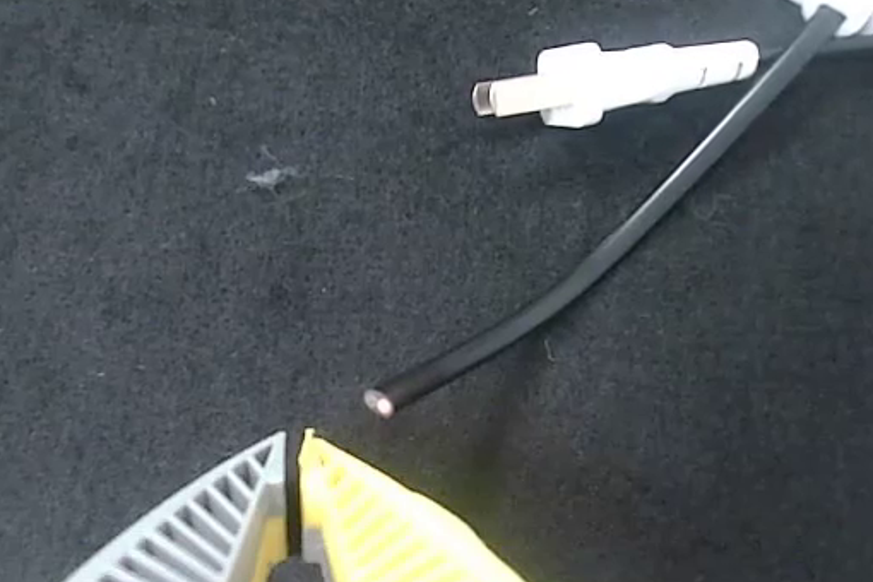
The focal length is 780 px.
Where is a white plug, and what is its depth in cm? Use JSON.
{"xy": [581, 83], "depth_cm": 14.5}
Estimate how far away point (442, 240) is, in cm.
15.7
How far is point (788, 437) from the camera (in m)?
0.143
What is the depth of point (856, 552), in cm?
13.8
